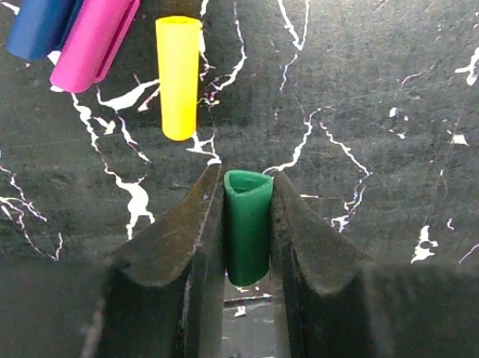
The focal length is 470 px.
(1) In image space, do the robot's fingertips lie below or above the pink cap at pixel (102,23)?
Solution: Below.
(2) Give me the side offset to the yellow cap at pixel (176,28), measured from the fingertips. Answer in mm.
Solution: Left: 20 millimeters.
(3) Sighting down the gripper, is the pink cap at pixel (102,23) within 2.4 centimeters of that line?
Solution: No.
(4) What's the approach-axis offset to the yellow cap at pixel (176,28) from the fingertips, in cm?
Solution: 2 centimeters.
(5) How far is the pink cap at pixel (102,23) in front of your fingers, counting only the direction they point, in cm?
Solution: 2 centimeters.
